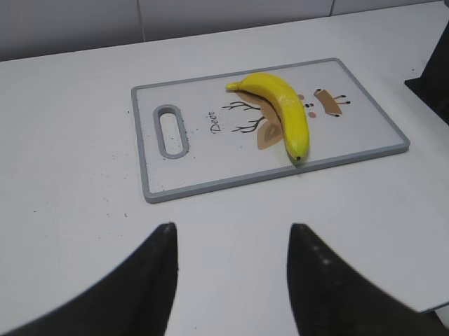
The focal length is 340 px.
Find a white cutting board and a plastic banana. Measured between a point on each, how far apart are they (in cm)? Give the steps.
White cutting board: pixel (223, 157), depth ≈ 44.5 cm
Plastic banana: pixel (271, 87), depth ≈ 49.2 cm
Offset in the image plane ≈ 12.2 cm
Depth offset = 49.2 − 44.5 = 4.7 cm
Straight-line distance = √(offset in the image plane² + depth offset²) = √(12.2² + 4.7²) = 13.1 cm
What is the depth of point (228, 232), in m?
0.380
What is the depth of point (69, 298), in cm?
33.2
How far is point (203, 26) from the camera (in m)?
0.672
